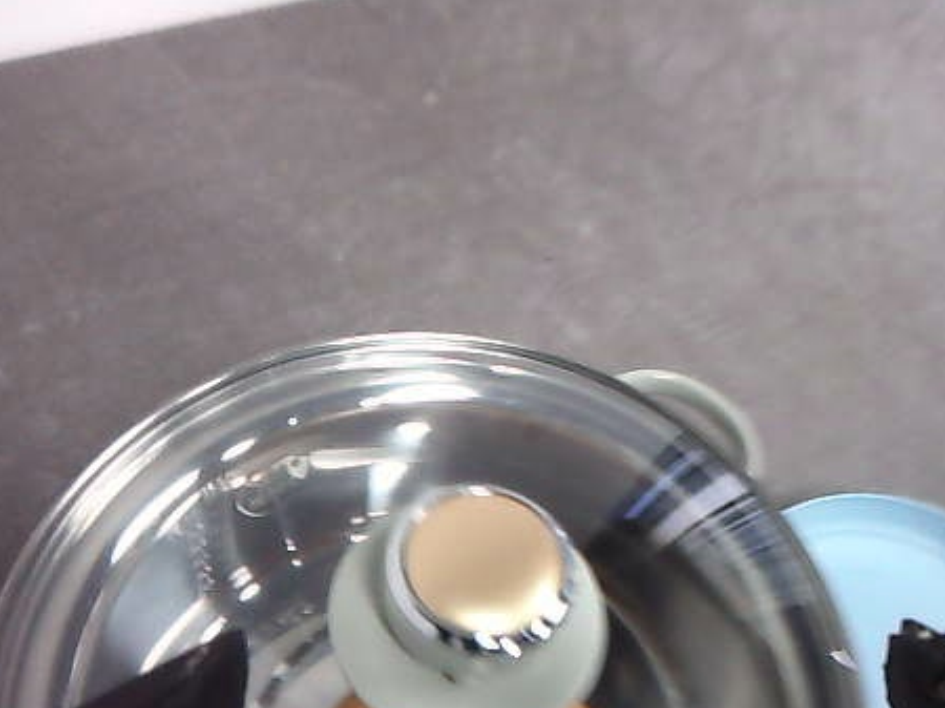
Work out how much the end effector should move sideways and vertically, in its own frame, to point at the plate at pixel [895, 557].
Right by 16.7 centimetres; down by 14.7 centimetres
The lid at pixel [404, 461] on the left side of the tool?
Yep
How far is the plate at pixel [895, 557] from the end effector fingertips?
Roughly 39.9 centimetres
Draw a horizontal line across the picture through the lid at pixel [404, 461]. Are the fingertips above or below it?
Below
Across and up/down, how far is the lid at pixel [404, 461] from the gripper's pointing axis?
Left by 6.0 centimetres; down by 4.7 centimetres
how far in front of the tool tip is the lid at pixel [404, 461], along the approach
Roughly 20.5 centimetres
